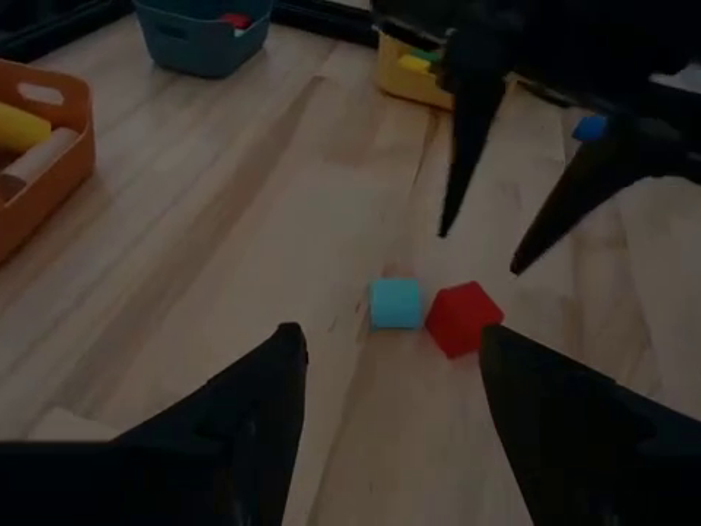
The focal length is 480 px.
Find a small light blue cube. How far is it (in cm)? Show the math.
Location: (396, 301)
Opposite edges: (370, 303), (421, 303)
Apparent size = 421 - 370 = 51 px
Actual size ≈ 3.1 cm
Depth = focal length * actual size / apparent size = 480 * 3.1 / 51 = 29.2 cm
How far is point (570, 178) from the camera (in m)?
0.193
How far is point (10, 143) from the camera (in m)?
0.321
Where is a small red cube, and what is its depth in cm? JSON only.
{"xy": [463, 317], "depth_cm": 26.0}
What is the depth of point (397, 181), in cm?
39.6
